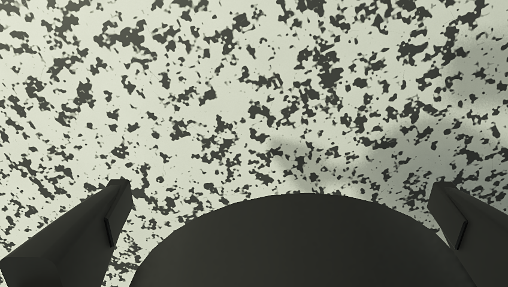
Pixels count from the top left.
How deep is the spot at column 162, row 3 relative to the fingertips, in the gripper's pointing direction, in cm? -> 11.0 cm.
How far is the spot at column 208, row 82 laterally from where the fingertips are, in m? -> Left: 0.038 m.
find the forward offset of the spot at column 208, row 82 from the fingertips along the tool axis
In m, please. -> 0.108 m.
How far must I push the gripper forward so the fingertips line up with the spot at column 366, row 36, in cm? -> 10.6 cm.
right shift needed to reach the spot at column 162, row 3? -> No.
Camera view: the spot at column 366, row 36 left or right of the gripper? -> Right.
